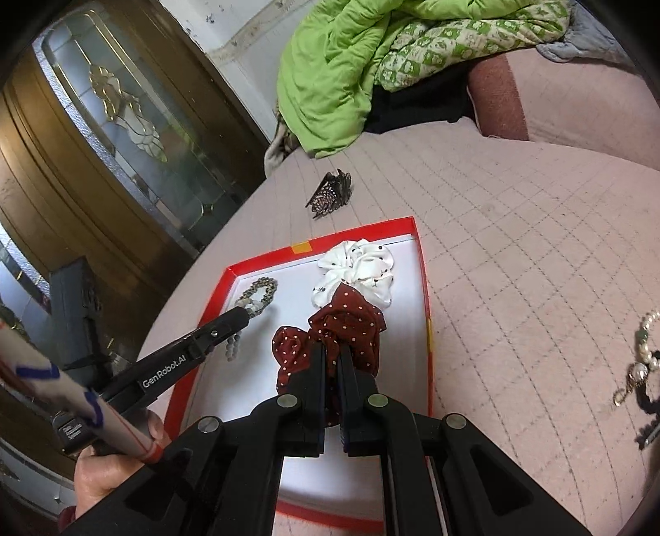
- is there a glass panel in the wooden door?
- yes, there is
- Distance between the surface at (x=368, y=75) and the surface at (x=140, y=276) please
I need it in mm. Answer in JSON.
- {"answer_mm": 902}
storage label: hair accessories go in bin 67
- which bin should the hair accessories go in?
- bin 67
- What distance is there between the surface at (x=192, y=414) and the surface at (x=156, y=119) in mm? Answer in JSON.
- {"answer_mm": 958}
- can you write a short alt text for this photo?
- a black gripper holds a dotted hair scrunchie over a shallow box on a pink quilted surface.
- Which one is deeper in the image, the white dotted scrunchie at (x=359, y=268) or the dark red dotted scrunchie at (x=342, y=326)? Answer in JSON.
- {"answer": "white dotted scrunchie"}
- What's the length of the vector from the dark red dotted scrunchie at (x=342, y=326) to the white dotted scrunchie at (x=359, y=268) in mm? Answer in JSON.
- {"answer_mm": 91}
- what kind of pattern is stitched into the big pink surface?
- it has a criss-cross diamond pattern stitched across it.
